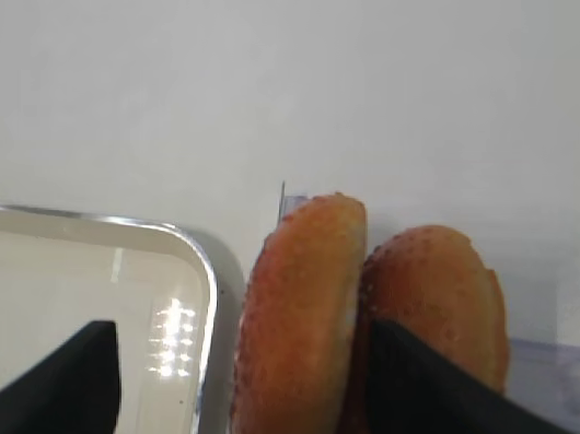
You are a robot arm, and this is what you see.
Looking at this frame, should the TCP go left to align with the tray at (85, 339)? Yes.
